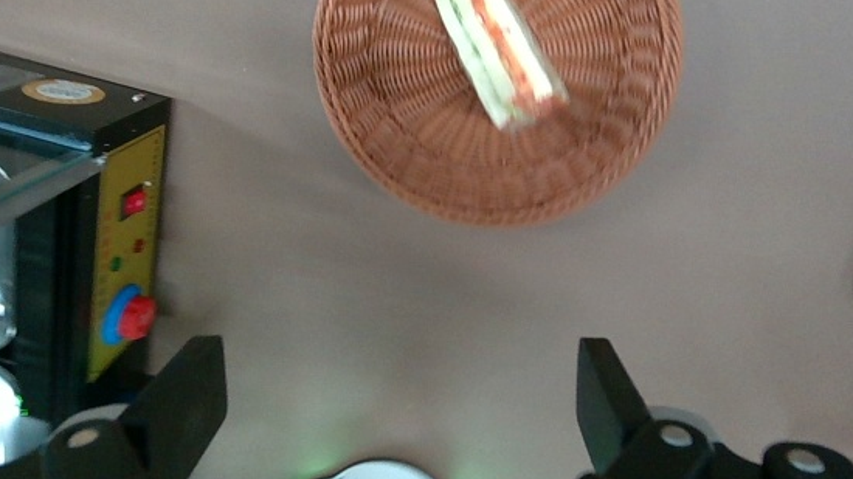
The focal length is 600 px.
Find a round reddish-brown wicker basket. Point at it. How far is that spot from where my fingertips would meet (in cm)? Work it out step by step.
Where the fingertips would meet: at (406, 346), depth ≈ 16.3 cm
Round reddish-brown wicker basket: at (386, 134), depth ≈ 53.8 cm
Forward = object depth − fingertip depth = 53.8 − 16.3 = 37.5 cm
Right of the fingertips ≈ -4.5 cm
Down from the fingertips ≈ -7.0 cm
Distance = √(forward² + right² + down²) = √(37.5² + (-4.5)² + (-7.0)²) = 38.4 cm
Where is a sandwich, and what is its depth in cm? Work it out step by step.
Location: (492, 47)
Edge pixels: (461, 60), (525, 21)
Size in the image = √((525 − 461)² + (60 − 21)²) = 75 px
Physical size ≈ 5.5 cm
Distance from the camera = focal length × physical size / size in the image = 600 × 5.5 / 75 = 44.0 cm
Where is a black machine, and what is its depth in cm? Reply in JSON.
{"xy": [45, 223], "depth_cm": 46.3}
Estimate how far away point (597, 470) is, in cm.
13.5
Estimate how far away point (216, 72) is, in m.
0.558
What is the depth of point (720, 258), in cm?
57.6
